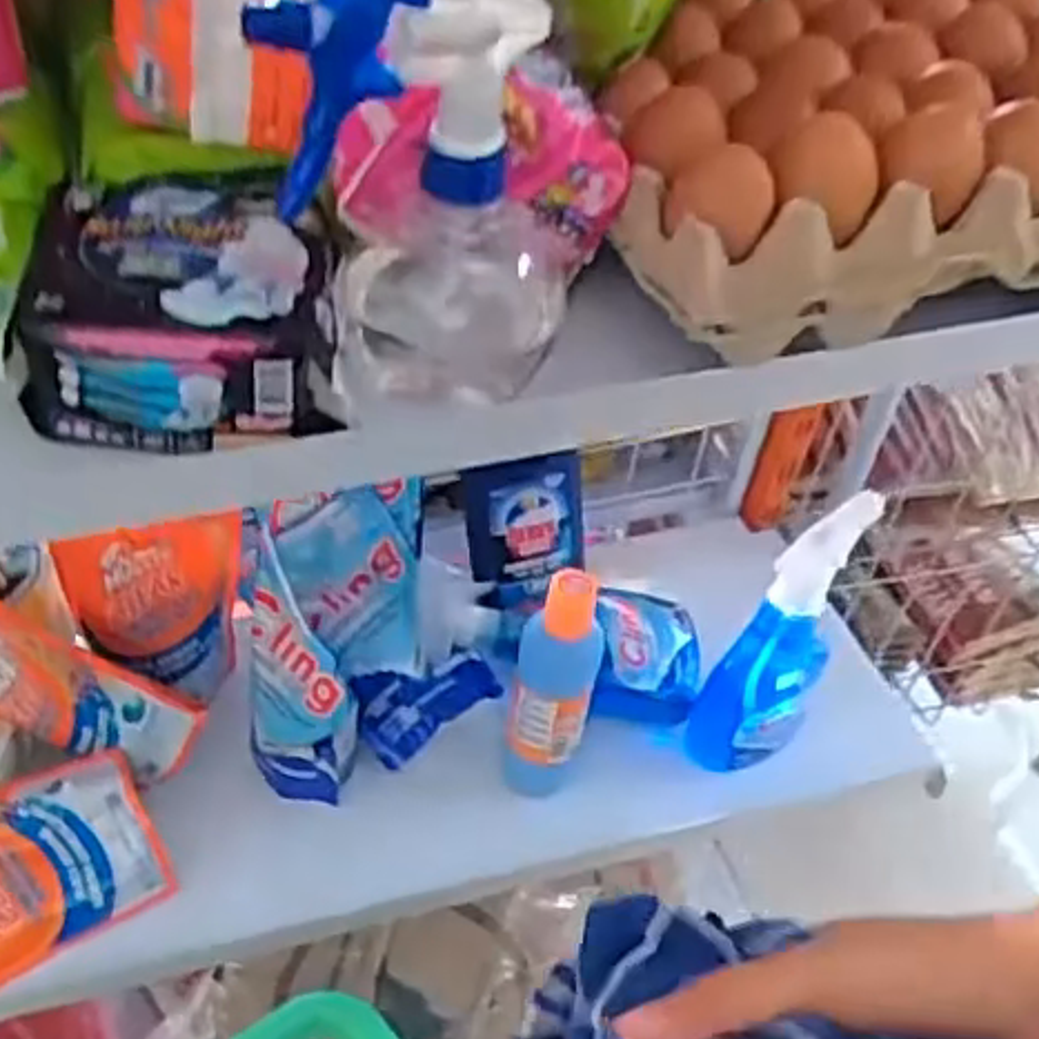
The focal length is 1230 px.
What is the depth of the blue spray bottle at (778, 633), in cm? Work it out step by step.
Endpoints: (857, 493), (717, 773)
True size ≈ 20.7 cm
Size in the image = √((857 - 717)² + (773 - 493)²) = 313 px
Depth = focal length · true size / size in the image = 1230 · 20.7 / 313 = 81.3 cm
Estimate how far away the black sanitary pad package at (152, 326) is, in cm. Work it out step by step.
Endpoints: (9, 315), (331, 315)
True size ≈ 12.9 cm
Size in the image = 331 - 9 = 322 px
Depth = focal length · true size / size in the image = 1230 · 12.9 / 322 = 49.3 cm
